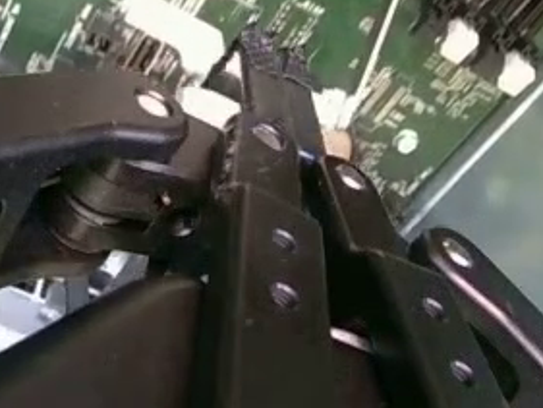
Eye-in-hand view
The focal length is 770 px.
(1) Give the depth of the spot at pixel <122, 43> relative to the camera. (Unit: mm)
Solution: 220 millimeters.
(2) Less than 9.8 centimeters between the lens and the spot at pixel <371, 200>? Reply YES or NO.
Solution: NO.
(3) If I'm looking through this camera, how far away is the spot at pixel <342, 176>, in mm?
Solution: 135 millimeters.
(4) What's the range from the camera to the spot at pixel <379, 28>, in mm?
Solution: 222 millimeters.
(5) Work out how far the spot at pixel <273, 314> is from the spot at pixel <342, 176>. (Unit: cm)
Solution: 5.8 centimeters.
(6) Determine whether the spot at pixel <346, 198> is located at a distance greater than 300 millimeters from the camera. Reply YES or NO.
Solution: NO.
